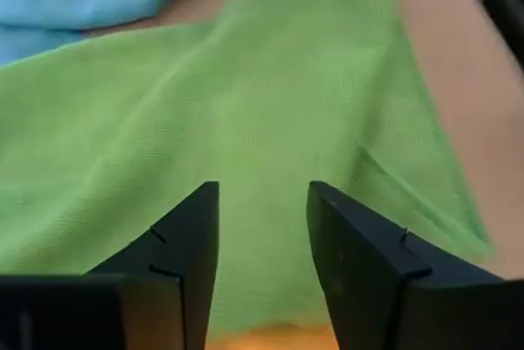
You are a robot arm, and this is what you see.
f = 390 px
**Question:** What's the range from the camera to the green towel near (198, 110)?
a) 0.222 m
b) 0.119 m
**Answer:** a)

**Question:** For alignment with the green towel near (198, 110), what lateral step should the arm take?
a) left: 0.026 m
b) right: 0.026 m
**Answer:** a)

